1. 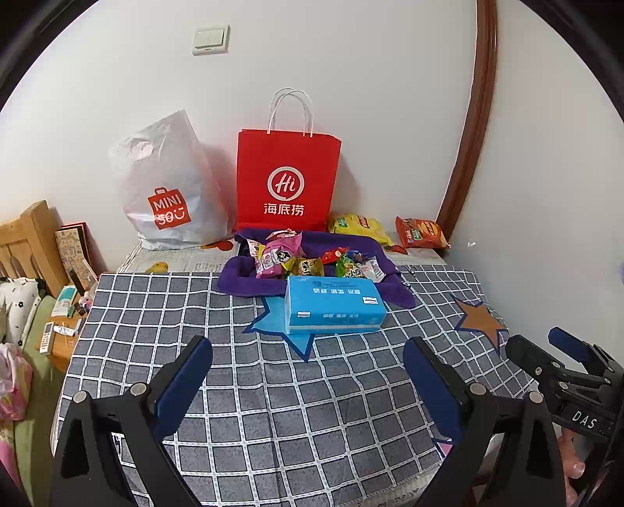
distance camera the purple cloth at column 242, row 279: Roughly 41.0 centimetres
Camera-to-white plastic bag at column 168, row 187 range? Roughly 42.3 centimetres
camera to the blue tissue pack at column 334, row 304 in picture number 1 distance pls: Roughly 36.1 centimetres
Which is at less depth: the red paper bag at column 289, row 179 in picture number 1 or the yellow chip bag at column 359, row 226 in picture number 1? The red paper bag
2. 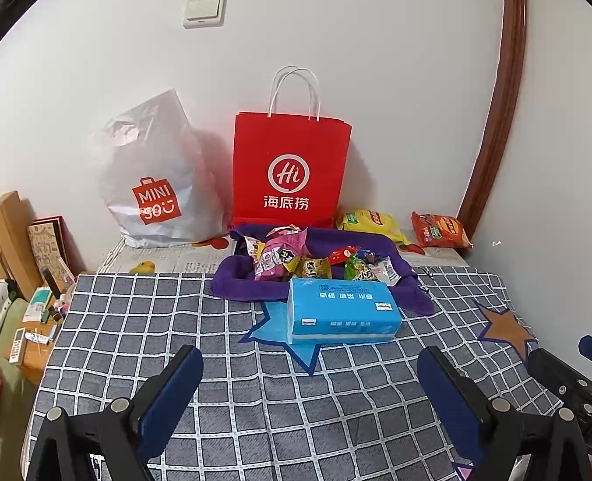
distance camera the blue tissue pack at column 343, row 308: Roughly 35.1 centimetres
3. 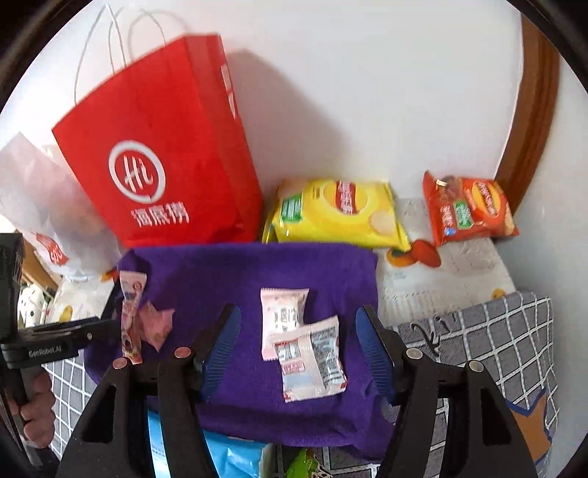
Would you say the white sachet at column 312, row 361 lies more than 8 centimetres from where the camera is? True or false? True
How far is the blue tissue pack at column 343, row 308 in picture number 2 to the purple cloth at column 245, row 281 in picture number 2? Roughly 15.6 centimetres
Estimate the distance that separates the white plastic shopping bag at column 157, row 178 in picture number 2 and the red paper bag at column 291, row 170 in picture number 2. Roughly 26.4 centimetres
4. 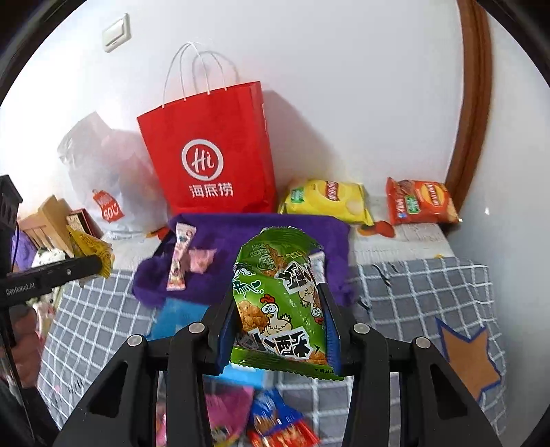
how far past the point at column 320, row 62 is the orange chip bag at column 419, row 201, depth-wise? Roughly 9.7 centimetres
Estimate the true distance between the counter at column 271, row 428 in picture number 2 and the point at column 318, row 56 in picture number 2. Roughly 67.0 centimetres
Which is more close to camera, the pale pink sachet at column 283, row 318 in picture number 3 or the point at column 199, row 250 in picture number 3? The pale pink sachet at column 283, row 318 in picture number 3
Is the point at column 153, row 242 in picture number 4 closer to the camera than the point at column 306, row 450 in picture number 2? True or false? False
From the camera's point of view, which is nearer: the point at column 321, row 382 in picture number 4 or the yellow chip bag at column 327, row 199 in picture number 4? The point at column 321, row 382 in picture number 4
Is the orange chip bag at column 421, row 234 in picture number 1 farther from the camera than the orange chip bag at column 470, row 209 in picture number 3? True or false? True
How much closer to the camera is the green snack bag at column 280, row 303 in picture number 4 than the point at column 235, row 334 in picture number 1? 27.1 centimetres
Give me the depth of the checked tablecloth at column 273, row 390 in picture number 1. Roughly 28.5 centimetres
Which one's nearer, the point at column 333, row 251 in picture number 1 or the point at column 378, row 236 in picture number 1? The point at column 333, row 251 in picture number 1
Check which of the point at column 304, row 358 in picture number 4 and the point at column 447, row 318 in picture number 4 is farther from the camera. The point at column 447, row 318 in picture number 4
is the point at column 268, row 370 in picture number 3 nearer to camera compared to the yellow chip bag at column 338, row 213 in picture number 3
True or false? True
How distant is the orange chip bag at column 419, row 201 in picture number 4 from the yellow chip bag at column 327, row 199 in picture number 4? Roughly 21.5 centimetres
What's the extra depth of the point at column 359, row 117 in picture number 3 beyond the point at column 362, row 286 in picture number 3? Roughly 3.6 centimetres
